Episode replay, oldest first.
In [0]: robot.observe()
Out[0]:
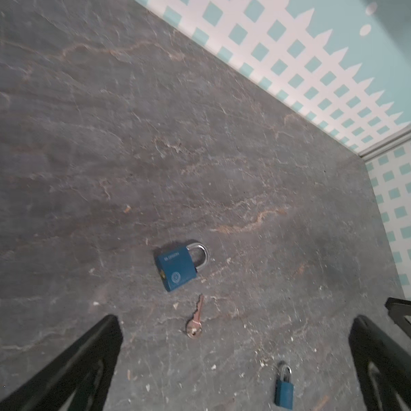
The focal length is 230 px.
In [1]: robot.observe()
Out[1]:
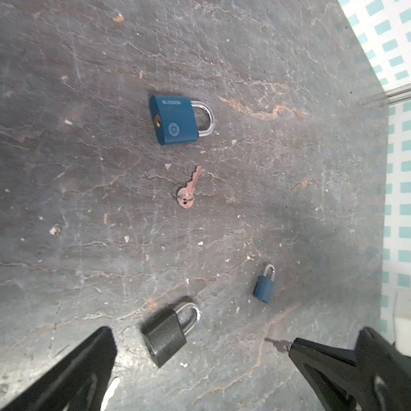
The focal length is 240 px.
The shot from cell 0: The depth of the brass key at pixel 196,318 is 25.6 cm.
